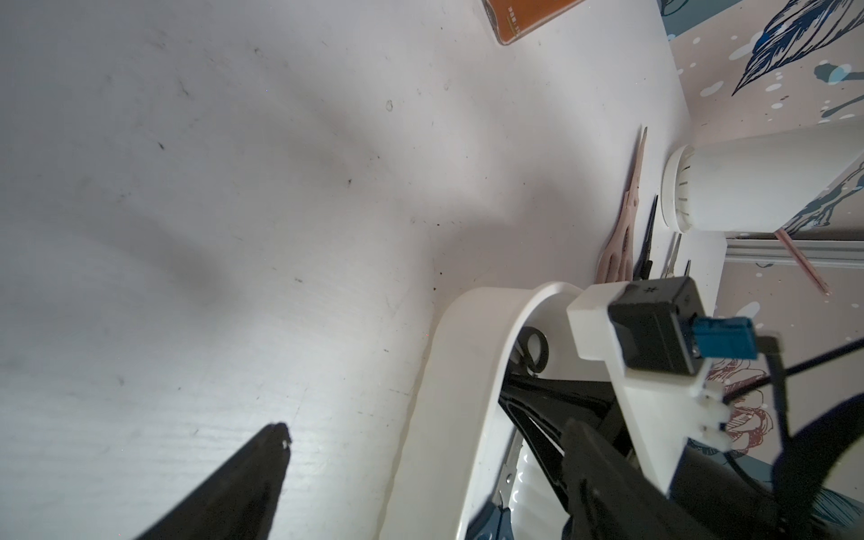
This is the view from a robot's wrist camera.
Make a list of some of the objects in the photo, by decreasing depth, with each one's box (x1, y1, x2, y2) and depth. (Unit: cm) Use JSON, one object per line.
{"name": "white cylindrical container", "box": [661, 121, 864, 233], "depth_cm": 35.1}
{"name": "pink scissors", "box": [595, 127, 648, 284], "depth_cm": 33.8}

